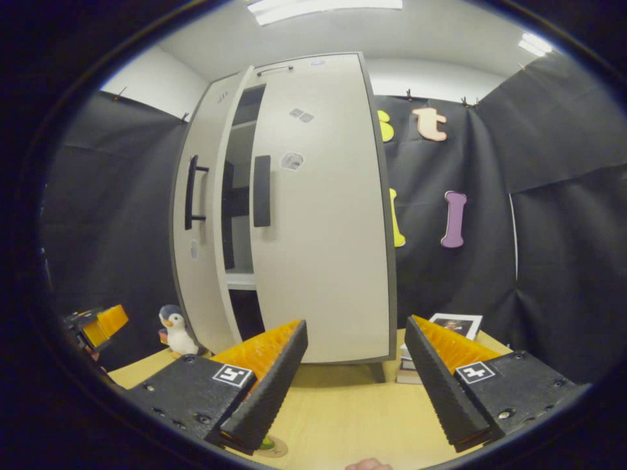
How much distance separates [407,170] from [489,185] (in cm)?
42.2

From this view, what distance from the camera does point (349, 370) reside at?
0.496 m

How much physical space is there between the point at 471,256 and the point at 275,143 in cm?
93.3

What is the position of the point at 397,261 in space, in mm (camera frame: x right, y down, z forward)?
(354, 128, 830)

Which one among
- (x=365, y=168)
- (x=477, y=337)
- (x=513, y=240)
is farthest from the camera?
(x=513, y=240)

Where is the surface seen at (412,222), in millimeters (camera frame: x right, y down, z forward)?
(416, -61, 812)

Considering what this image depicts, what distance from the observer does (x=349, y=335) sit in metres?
0.375

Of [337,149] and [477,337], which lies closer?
[337,149]

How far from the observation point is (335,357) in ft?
1.234

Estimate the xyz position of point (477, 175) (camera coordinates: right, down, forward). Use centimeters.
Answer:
(75.7, -33.4, 73.0)

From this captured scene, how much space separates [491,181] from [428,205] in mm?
375

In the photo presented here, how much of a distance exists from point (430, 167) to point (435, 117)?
36.6 cm

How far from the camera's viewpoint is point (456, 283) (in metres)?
0.779

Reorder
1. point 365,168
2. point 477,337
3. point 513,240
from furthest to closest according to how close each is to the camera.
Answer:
point 513,240 > point 477,337 > point 365,168

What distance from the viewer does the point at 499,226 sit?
0.683 m

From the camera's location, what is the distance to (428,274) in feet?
2.672

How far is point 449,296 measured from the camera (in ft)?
2.598

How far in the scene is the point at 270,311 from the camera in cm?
38.4

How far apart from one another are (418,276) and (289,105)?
0.874 metres

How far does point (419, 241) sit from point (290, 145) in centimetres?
70.0

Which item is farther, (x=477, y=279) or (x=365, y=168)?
(x=477, y=279)

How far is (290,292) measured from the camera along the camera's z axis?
0.381 metres

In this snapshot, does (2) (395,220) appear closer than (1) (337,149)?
No
